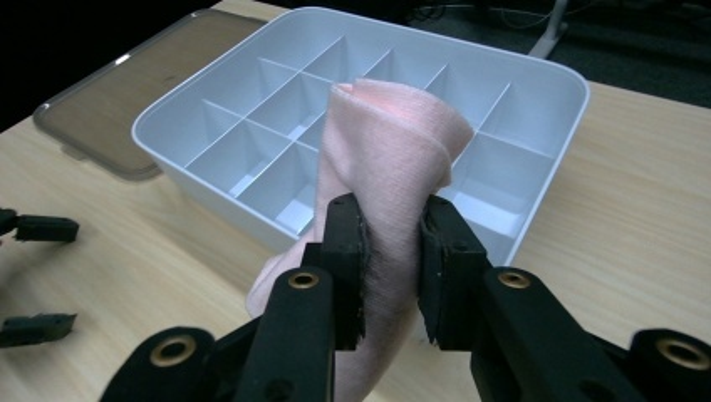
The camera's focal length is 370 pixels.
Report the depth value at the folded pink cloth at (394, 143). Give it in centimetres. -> 8.5cm
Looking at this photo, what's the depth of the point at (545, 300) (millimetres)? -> 62mm
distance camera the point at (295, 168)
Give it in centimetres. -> 31.6cm
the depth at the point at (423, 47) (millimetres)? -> 347mm
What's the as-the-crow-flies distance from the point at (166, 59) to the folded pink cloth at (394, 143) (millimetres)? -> 540mm
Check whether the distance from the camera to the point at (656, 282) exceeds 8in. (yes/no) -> yes
